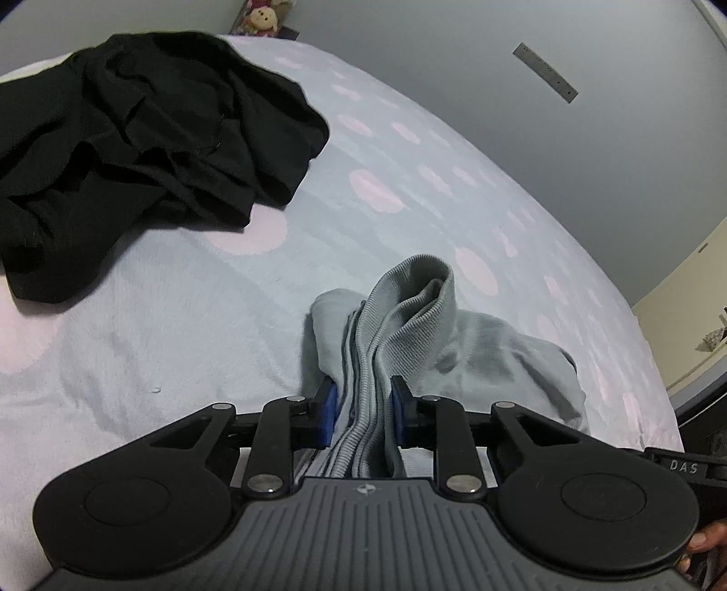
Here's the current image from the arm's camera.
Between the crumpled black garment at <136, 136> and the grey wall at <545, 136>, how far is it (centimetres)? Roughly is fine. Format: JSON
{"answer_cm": 201}
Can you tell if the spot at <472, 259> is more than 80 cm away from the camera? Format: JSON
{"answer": false}
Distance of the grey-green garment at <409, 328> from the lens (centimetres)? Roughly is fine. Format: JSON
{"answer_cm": 16}
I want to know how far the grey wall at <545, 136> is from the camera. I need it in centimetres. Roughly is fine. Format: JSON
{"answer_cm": 157}
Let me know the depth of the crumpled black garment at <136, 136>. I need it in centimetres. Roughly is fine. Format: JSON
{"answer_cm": 19}
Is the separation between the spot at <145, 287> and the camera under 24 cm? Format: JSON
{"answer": true}
